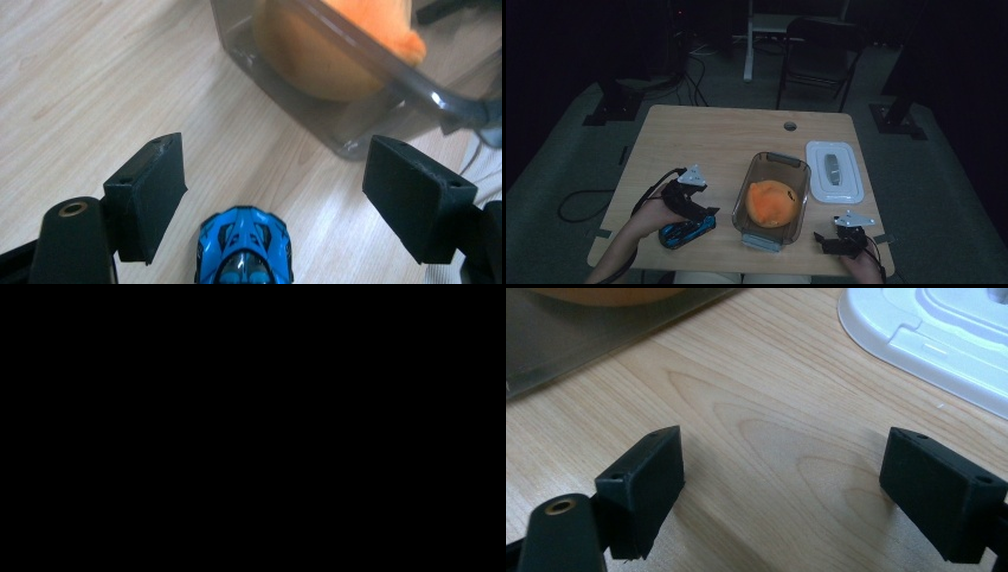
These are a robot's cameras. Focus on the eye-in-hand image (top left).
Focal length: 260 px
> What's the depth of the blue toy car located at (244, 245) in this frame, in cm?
It's 18.0 centimetres away.
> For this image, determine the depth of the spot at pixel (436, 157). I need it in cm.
Maybe 23.4 centimetres.
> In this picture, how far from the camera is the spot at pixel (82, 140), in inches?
Roughly 9.0 inches.
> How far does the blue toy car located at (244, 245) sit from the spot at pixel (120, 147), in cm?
It's about 14.0 centimetres.
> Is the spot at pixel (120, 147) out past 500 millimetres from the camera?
nope
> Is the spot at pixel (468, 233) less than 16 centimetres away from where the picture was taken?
yep
